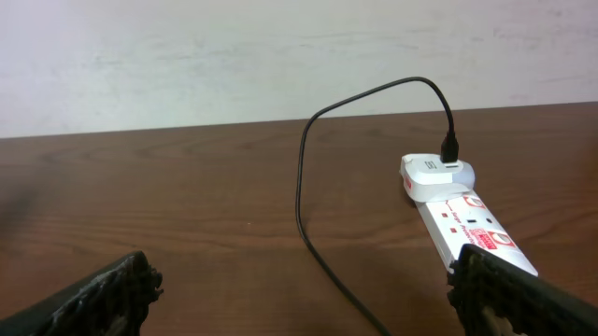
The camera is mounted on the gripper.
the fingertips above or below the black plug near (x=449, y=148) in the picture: Below.
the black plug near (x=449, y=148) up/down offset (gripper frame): 47 mm down.
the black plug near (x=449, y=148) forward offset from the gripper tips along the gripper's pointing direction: 233 mm.
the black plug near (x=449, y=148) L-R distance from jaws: 164 mm right.
